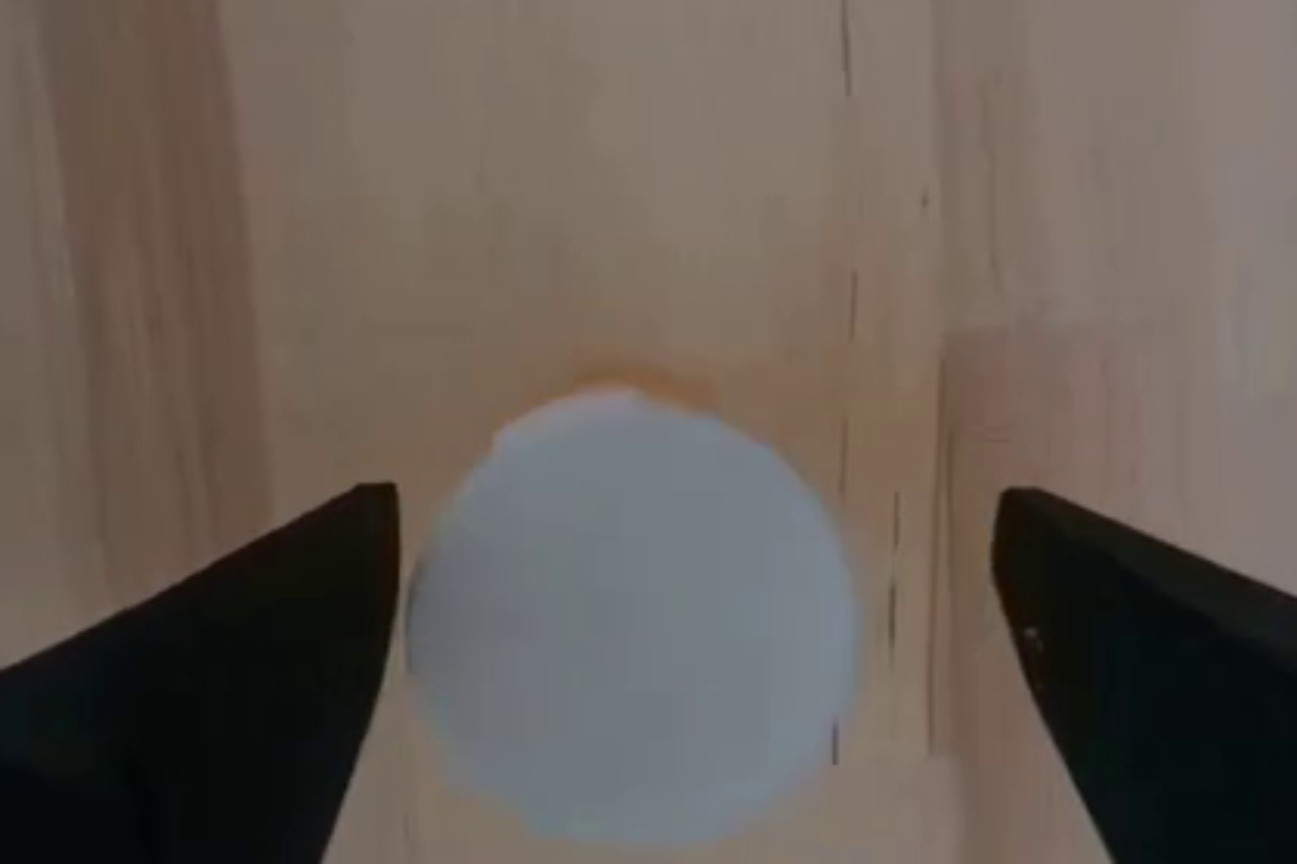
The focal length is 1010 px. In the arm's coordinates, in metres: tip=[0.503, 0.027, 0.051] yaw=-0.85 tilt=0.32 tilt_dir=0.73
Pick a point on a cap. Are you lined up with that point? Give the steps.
Cap: at (629, 620)
Going straight down, the gripper lands at: (720, 541)
Gap right in the picture: about -0.010 m
Gap up in the picture: about -0.004 m
Picture right, in the arm's axes = (cos(yaw), sin(yaw)) = (cos(-0.85), sin(-0.85)) = (0.660, -0.751)
Picture up, in the arm's axes = (-sin(yaw), cos(yaw)) = (0.751, 0.660)
Move = gap right * picture right + gap up * picture up = -0.010 * (0.660, -0.751) + (-0.004) * (0.751, 0.660) = (-0.010, 0.005) m
New position = tip + move = (0.503, 0.027) + (-0.010, 0.005) = (0.493, 0.032) m
Distance to move = sqrt((-0.010)^2 + 0.005^2) = 0.011 m
Lined up (within 0.02 m)? 0.011 < 0.02, so yes
